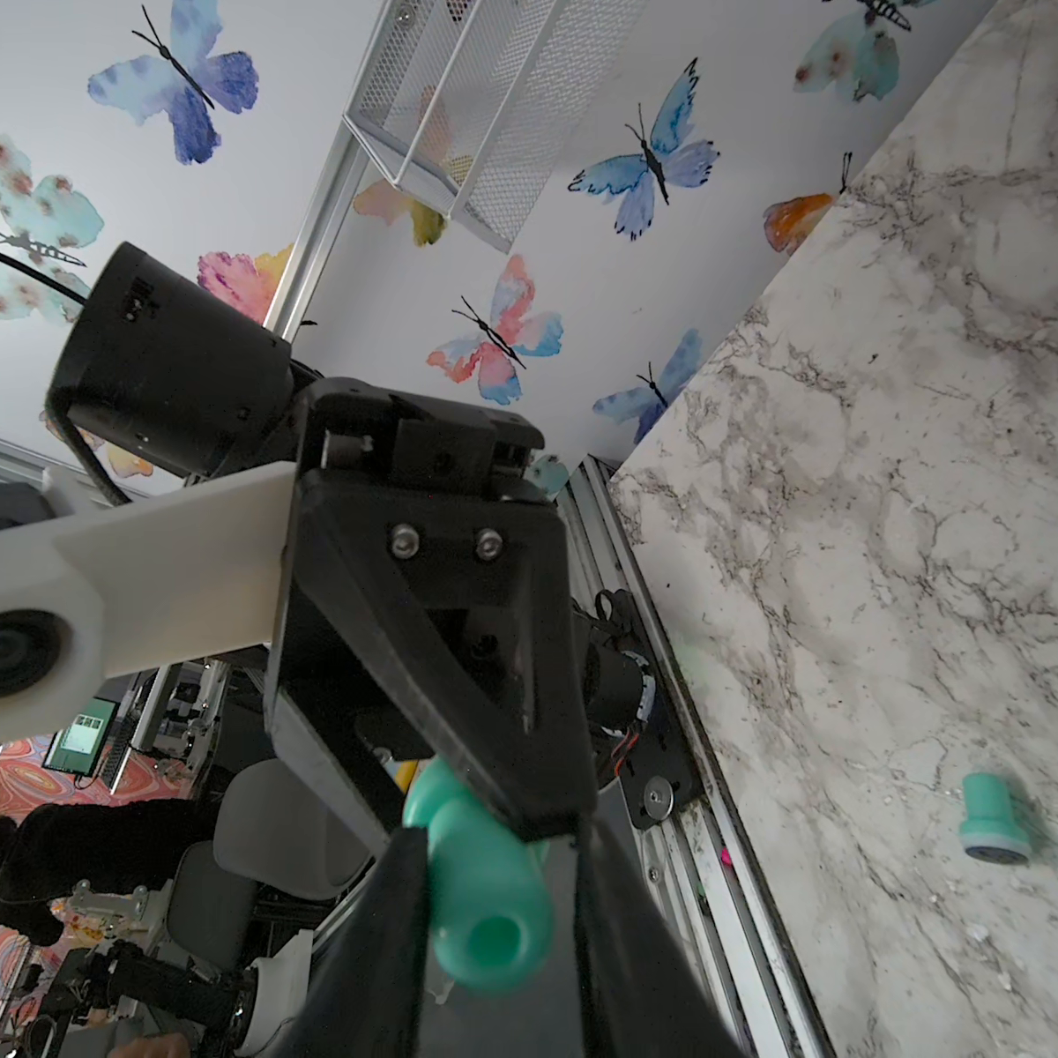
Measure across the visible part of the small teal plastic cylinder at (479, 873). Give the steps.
True size ≈ 1.7 cm
Edges: (430, 885), (542, 859)
Apparent size = √((542 − 430)² + (885 − 859)²) = 115 px
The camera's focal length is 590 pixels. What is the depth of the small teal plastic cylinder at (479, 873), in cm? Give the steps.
Depth = focal length × true size ÷ apparent size = 590 × 1.7 ÷ 115 = 8.7 cm
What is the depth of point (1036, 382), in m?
0.34
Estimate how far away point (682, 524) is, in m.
0.56
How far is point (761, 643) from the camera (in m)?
0.45
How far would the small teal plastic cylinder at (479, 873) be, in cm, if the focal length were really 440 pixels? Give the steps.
Depth = focal length × true size ÷ apparent size = 440 × 1.7 ÷ 115 = 6.5 cm
